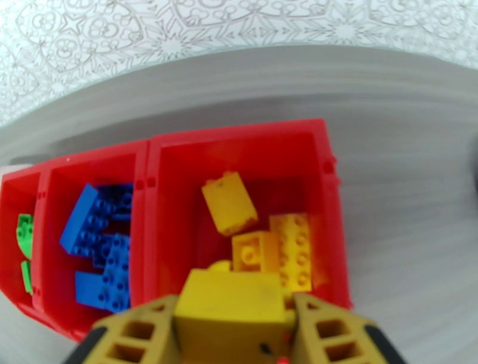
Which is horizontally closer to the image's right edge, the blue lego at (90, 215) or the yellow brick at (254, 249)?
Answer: The yellow brick.
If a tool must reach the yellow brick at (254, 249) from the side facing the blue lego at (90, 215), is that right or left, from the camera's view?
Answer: Left.
